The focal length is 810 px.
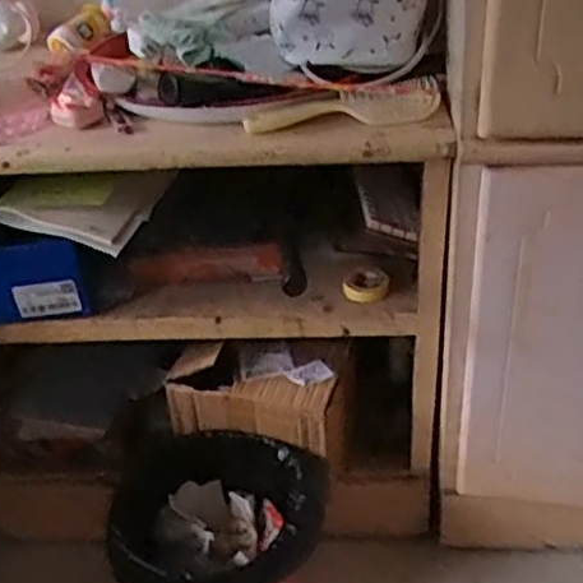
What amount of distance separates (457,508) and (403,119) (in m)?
0.609

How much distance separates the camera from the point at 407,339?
3.536ft

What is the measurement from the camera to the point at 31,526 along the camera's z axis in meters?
1.180

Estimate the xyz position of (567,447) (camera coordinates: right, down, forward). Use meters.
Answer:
(0.378, 0.213, 1.109)

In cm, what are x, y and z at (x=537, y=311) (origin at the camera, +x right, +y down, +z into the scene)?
(30.8, 2.5, 100.5)

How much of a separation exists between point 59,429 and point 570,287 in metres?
0.757

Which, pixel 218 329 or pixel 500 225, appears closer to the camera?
pixel 500 225

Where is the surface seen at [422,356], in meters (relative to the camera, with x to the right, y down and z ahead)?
(0.178, 0.088, 1.092)

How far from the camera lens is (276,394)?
108.9 centimetres

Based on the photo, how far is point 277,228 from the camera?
1094 millimetres

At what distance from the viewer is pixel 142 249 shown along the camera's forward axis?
1077 millimetres

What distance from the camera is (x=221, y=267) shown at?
111.7 centimetres

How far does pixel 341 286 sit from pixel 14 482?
1.826 feet

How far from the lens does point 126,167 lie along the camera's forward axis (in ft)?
2.992

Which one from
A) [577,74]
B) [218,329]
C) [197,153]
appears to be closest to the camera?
[577,74]

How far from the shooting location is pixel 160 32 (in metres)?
0.958

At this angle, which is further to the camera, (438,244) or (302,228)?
(302,228)

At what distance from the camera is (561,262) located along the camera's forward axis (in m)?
0.944

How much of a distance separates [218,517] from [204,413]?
0.141 meters

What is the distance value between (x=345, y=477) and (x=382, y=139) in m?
0.542

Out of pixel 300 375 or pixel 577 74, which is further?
pixel 300 375

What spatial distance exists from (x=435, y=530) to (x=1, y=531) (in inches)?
24.92

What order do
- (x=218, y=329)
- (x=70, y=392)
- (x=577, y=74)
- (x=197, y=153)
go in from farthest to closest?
(x=70, y=392) → (x=218, y=329) → (x=197, y=153) → (x=577, y=74)
